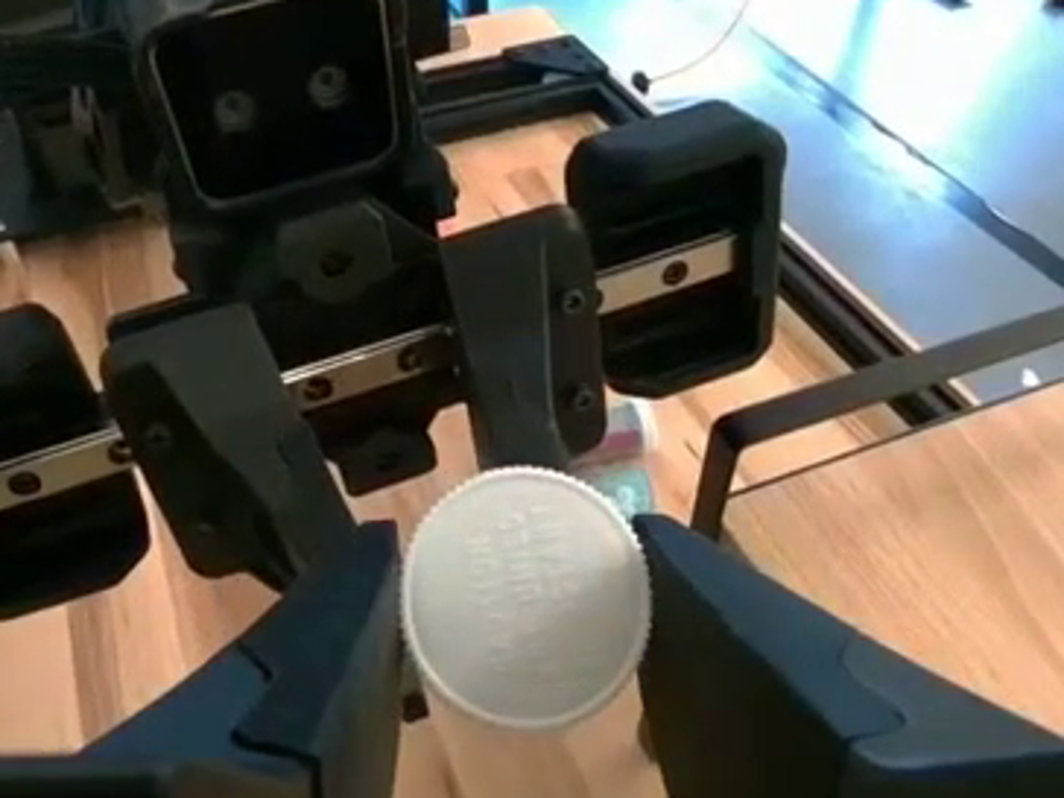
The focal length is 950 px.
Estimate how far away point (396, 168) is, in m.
0.191
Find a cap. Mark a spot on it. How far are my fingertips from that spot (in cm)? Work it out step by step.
Where the fingertips would meet: pixel (527, 557), depth ≈ 10.9 cm
Cap: pixel (521, 565), depth ≈ 9.6 cm
Ahead = object depth - fingertip depth = 9.6 - 10.9 = -1.3 cm
Right of the fingertips ≈ -0.2 cm
Down from the fingertips ≈ -0.1 cm
Total distance = sqrt(ahead^2 + right^2 + down^2) = sqrt((-1.3)^2 + (-0.2)^2 + (-0.1)^2) = 1.3 cm
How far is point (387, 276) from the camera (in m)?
0.190
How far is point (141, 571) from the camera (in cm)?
42.6
